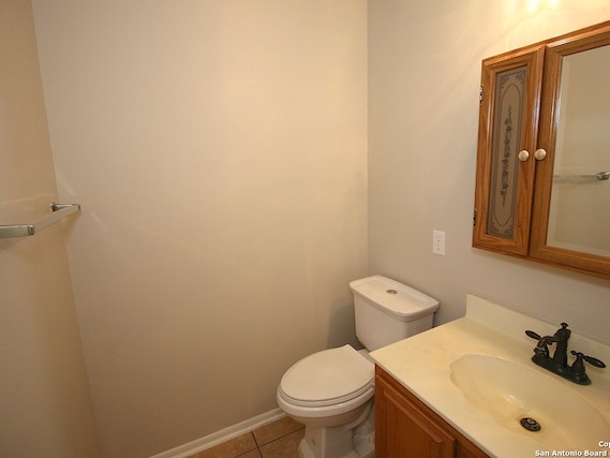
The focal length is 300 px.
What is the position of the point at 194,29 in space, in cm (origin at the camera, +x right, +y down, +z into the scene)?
(-52, -95, 146)

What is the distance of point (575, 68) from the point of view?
2.97 feet

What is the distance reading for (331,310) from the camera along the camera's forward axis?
2.02 meters

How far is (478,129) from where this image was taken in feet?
3.88

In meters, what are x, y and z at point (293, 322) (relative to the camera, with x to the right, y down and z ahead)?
(-0.07, 0.59, 1.90)

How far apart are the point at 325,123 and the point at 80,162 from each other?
124 cm

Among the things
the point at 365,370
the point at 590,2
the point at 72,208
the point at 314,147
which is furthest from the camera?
the point at 314,147

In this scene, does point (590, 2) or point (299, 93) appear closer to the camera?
point (590, 2)

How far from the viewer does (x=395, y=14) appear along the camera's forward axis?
5.22 feet

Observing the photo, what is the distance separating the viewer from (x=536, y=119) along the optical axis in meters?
0.98

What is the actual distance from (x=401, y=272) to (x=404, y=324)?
378 millimetres

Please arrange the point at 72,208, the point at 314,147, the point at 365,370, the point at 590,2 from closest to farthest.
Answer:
the point at 590,2
the point at 72,208
the point at 365,370
the point at 314,147

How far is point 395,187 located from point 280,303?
0.97 m

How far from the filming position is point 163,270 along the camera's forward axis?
5.13ft

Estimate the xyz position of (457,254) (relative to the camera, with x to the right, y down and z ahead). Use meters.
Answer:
(0.72, 0.12, 1.39)

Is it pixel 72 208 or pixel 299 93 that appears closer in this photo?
pixel 72 208

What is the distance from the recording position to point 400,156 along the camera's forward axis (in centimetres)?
166

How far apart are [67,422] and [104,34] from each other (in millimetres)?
1570

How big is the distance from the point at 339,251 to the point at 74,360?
4.70 ft

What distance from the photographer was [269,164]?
5.58 ft

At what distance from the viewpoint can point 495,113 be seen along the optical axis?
1111mm

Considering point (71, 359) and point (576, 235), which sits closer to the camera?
point (576, 235)

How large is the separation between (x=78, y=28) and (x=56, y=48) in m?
0.13
